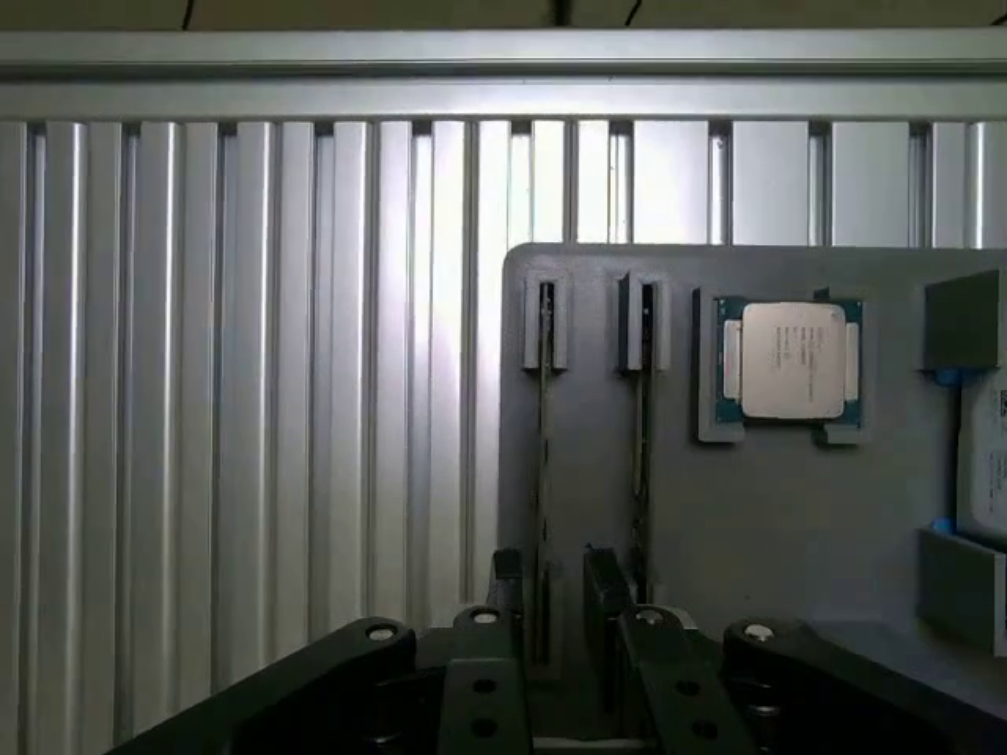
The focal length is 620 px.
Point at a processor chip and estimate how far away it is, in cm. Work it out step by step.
Location: (792, 338)
Edge pixels: (794, 302), (794, 419)
Size in the image = 419 - 302 = 117 px
Actual size ~ 4.2 cm
Depth = focal length * actual size / size in the image = 620 * 4.2 / 117 = 22.3 cm
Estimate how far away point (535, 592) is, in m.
0.23
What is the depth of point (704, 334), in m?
0.23
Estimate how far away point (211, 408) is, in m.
0.25
